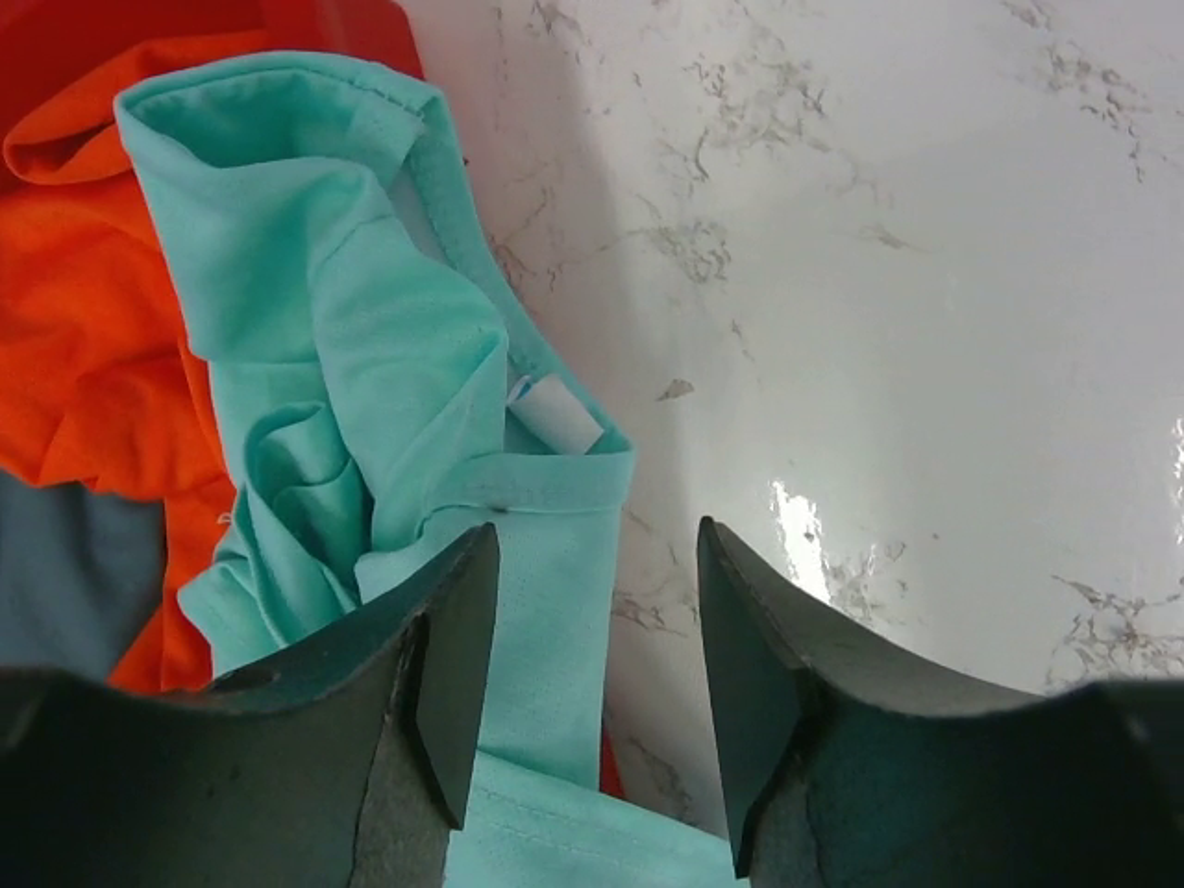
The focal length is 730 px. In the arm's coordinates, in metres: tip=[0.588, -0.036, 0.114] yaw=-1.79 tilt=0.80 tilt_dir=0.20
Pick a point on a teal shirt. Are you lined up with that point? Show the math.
Teal shirt: pixel (363, 333)
Spot straight below the gripper: (710, 459)
Offset right in the image ≈ -0.062 m
Offset up in the image ≈ 0.041 m
Image right, in the arm's axes = (cos(yaw), sin(yaw)) = (cos(-1.79), sin(-1.79)) = (-0.217, -0.976)
Image up, in the arm's axes = (-sin(yaw), cos(yaw)) = (0.976, -0.217)
Move = offset right × image right + offset up × image up = -0.062 × (-0.217, -0.976) + 0.041 × (0.976, -0.217) = (0.053, 0.052) m
Goal = tip + move = (0.588, -0.036) + (0.053, 0.052) = (0.641, 0.016) m
Distance to move = √(0.053² + 0.052²) = 0.074 m
Lined up (within 0.02 m)? 0.074 ≥ 0.02, so no
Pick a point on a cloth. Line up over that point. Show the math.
Cloth: pixel (80, 550)
Spot straight below the gripper: (710, 459)
Offset right in the image ≈ -0.239 m
Offset up in the image ≈ -0.042 m
Image right, in the arm's axes = (cos(yaw), sin(yaw)) = (cos(-1.79), sin(-1.79)) = (-0.217, -0.976)
Image up, in the arm's axes = (-sin(yaw), cos(yaw)) = (0.976, -0.217)
Move = offset right × image right + offset up × image up = -0.239 × (-0.217, -0.976) + (-0.042) × (0.976, -0.217) = (0.011, 0.242) m
Goal = tip + move = (0.588, -0.036) + (0.011, 0.242) = (0.599, 0.206) m
Distance to move = √(0.011² + 0.242²) = 0.242 m
Lined up before moving (within 0.02 m)? 0.242 ≥ 0.02, so no
